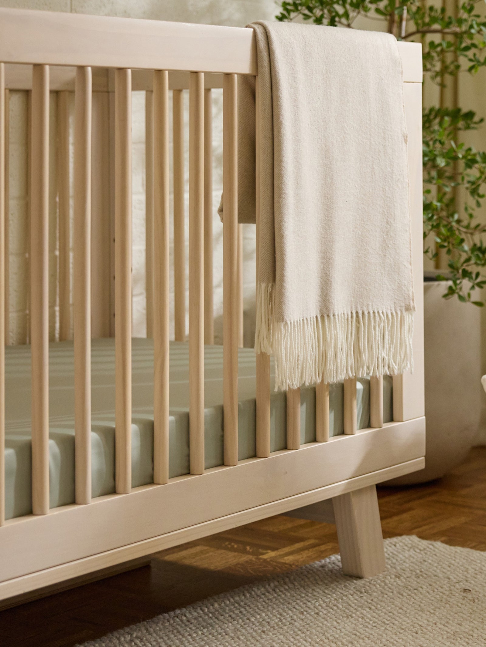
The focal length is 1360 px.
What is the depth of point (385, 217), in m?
2.06
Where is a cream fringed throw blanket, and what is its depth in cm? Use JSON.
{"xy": [329, 203], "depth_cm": 197.1}
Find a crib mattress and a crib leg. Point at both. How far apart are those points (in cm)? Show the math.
Crib mattress: at (145, 416), depth ≈ 185.1 cm
Crib leg: at (360, 532), depth ≈ 225.6 cm
Difference across the image ≈ 39.5 cm
Depth difference = 225.6 - 185.1 = 40.5 cm
Straight-line distance = sqrt(difference across the image^2 + depth difference^2) = sqrt(39.5^2 + 40.5^2) = 56.6 cm
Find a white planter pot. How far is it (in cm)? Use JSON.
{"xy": [448, 382], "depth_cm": 290.0}
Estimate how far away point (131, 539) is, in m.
1.79
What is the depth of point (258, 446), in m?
1.99
